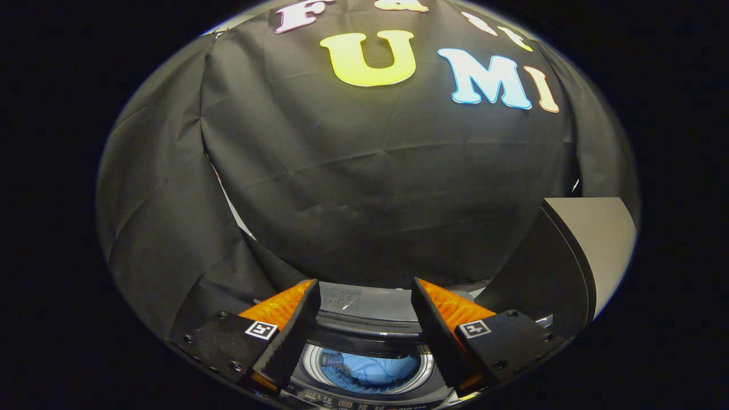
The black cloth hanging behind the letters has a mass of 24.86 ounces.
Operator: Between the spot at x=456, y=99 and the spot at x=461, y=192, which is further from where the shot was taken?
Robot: the spot at x=461, y=192
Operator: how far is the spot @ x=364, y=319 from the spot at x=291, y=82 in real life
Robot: 30 inches
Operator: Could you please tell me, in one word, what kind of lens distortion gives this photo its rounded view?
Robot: Fisheye
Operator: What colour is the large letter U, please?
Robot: Yellow
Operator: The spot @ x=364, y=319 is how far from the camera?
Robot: 11 inches
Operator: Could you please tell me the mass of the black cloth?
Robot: 24.86 ounces
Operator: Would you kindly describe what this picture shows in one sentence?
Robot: A wide, rounded view shows a gripper with two black and orange fingers in front of an appliance with a round opening holding something blue, with colourful letters on a black cloth behind it.
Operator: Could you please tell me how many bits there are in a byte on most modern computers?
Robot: Eight bits
